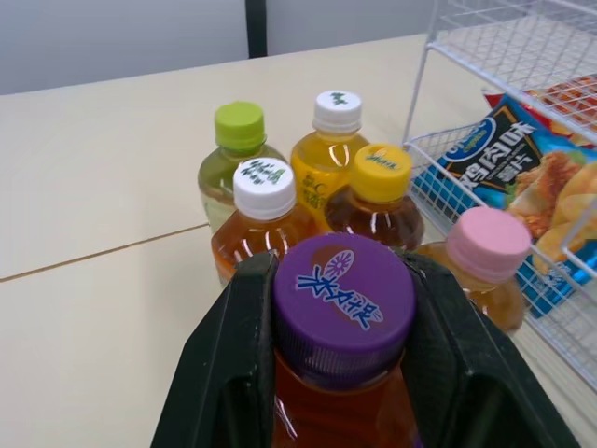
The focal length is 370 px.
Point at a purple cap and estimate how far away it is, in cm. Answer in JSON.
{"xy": [345, 303], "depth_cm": 7.5}
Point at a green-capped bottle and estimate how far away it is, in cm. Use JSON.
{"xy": [239, 120], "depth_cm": 21.5}
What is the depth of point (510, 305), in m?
0.143
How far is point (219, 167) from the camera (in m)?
0.234
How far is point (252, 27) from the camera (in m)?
0.744
